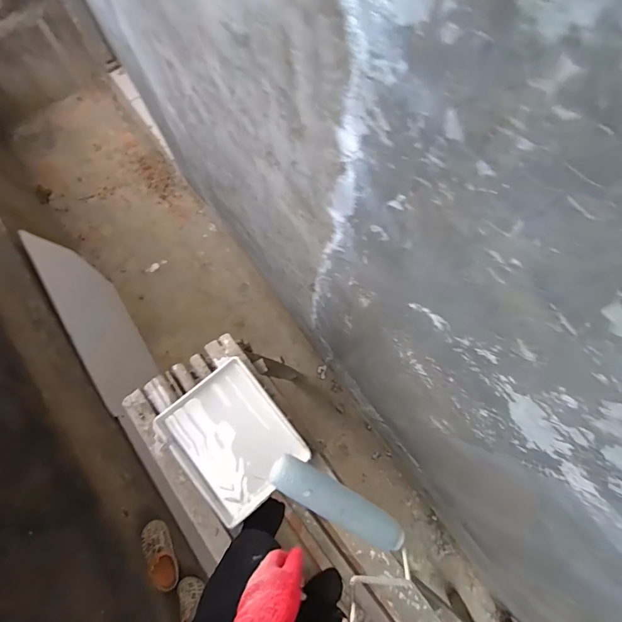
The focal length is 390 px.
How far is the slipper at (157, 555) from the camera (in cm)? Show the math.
Opposite edges: (151, 520), (168, 592)
True size parallel to the image plane ≈ 26.6 cm
Size in the image = √((168 - 151)² + (592 - 520)²) = 74 px
Depth = focal length · true size / size in the image = 390 · 26.6 / 74 = 140.2 cm
